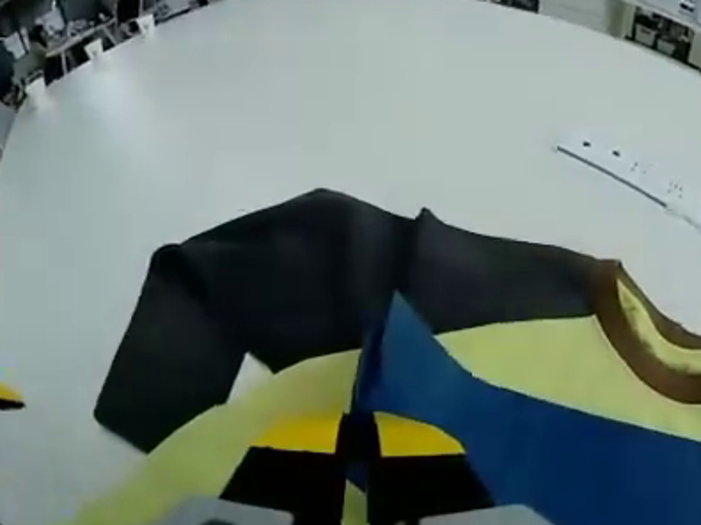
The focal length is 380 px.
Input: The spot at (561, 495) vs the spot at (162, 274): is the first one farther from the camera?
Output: No.
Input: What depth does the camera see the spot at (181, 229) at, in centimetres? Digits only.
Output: 28.7
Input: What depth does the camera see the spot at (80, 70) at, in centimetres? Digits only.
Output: 94.4
